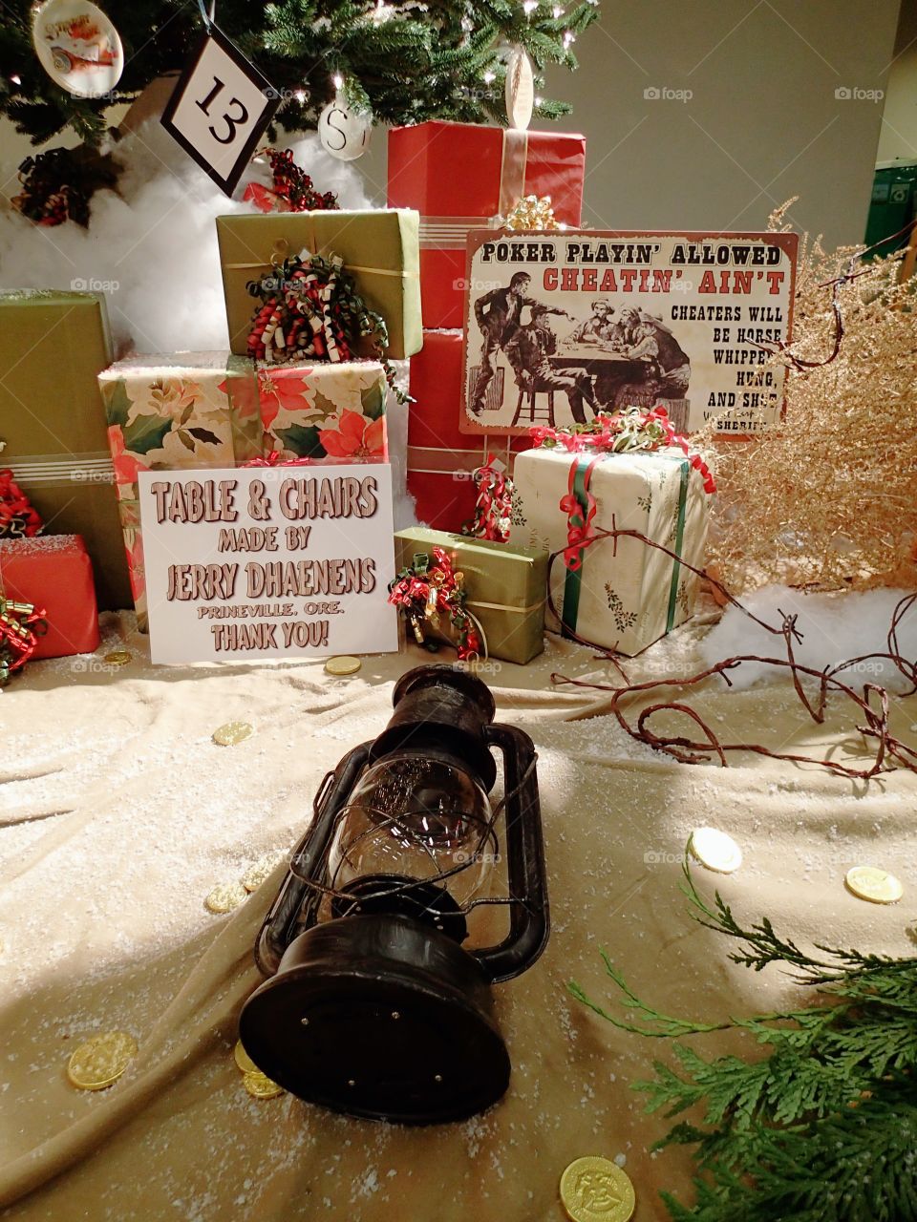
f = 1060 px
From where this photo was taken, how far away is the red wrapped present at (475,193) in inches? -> The depth is 54.0 in.
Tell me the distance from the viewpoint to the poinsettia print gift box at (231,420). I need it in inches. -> It's about 47.0 in away.
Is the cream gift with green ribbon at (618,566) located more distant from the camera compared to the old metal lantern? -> Yes.
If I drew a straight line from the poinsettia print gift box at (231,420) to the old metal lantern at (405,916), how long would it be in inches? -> About 28.6 in, straight-line.
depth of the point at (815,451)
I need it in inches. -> It's 42.8 in away.
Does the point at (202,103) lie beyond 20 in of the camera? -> Yes.
